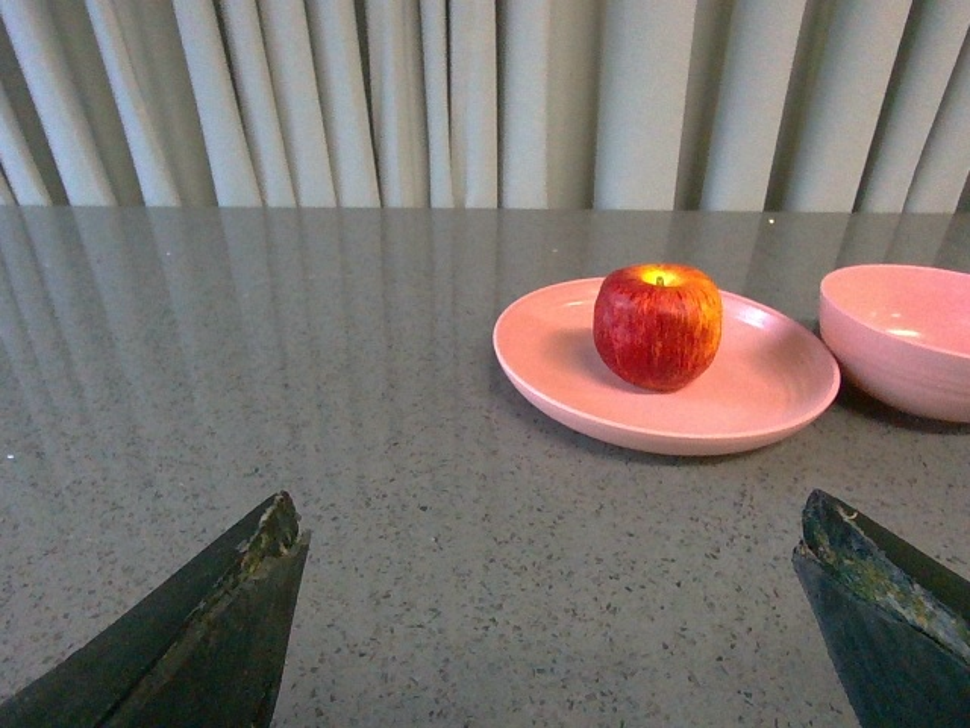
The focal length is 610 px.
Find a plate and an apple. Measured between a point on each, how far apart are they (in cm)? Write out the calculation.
Plate: pixel (561, 372), depth ≈ 36.8 cm
Apple: pixel (660, 325), depth ≈ 31.2 cm
Difference in the image plane ≈ 5.0 cm
Depth difference = 36.8 − 31.2 = 5.6 cm
Straight-line distance = √(difference in the image plane² + depth difference²) = √(5.0² + 5.6²) = 7.5 cm
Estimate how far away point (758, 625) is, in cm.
21.8
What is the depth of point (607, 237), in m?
0.631
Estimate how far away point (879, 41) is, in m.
0.608
